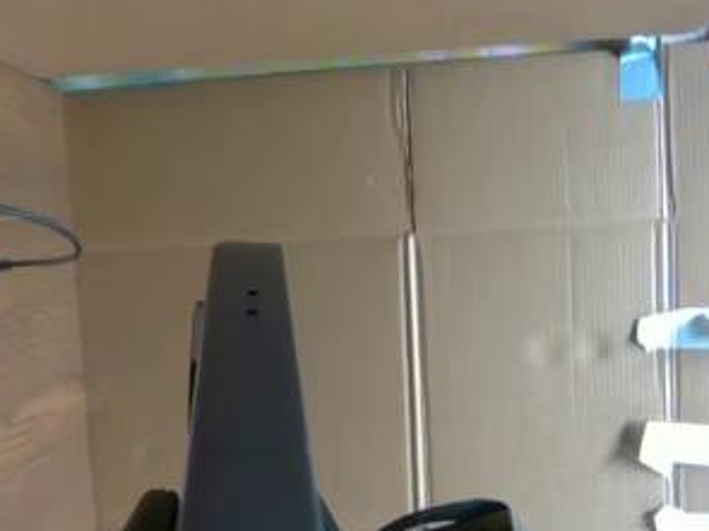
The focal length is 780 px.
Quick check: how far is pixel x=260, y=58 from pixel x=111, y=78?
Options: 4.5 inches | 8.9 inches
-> 8.9 inches
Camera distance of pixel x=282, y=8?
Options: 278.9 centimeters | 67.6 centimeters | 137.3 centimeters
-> 67.6 centimeters
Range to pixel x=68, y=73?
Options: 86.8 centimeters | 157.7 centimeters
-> 86.8 centimeters
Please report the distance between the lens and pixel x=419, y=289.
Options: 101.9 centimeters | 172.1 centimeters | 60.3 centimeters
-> 101.9 centimeters
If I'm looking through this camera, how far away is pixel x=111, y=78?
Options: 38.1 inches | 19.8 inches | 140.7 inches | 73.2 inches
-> 38.1 inches
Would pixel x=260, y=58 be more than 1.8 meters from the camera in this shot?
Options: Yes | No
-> No
